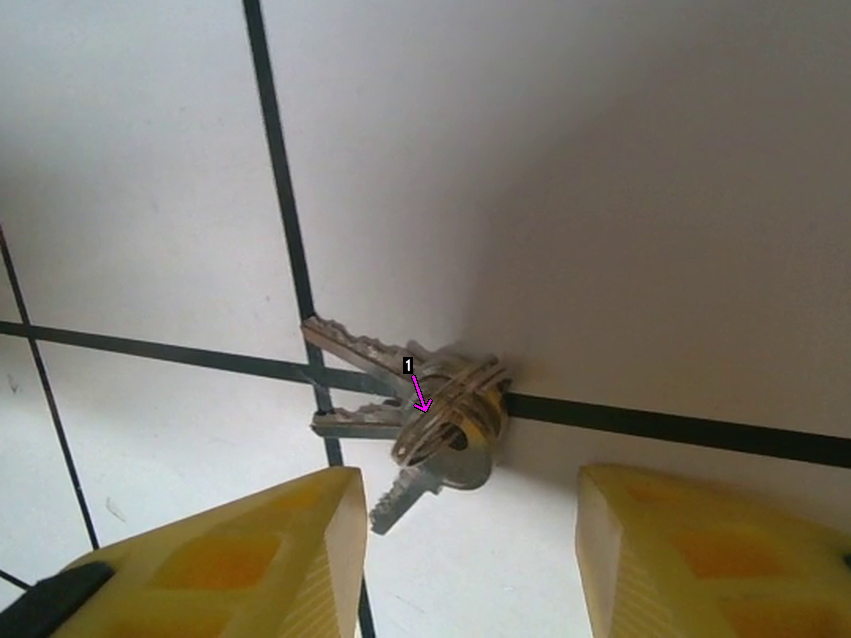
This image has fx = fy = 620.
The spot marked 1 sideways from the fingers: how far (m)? Left 0.007 meters.
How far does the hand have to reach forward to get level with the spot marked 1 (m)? 0.007 meters.
